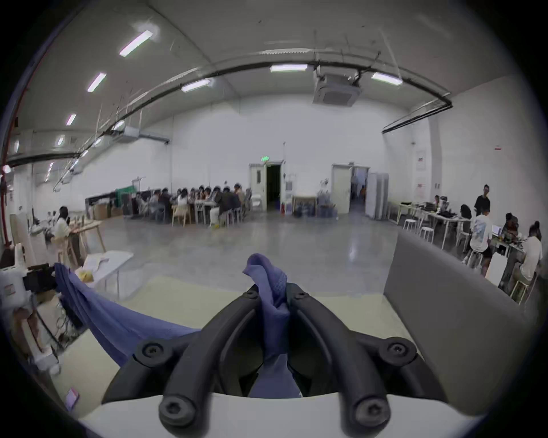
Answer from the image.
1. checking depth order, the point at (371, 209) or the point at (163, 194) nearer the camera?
The point at (163, 194).
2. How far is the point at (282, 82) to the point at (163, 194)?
Roughly 6.27 metres.
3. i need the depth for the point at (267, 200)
Roughly 7.57 metres.
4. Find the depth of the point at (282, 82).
Roughly 4.97 metres.
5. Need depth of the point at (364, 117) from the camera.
Roughly 5.67 metres.
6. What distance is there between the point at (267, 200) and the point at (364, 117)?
Roughly 6.07 metres.
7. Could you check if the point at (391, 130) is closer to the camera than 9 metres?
Yep.
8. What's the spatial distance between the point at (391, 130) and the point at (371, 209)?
Roughly 3.60 metres.
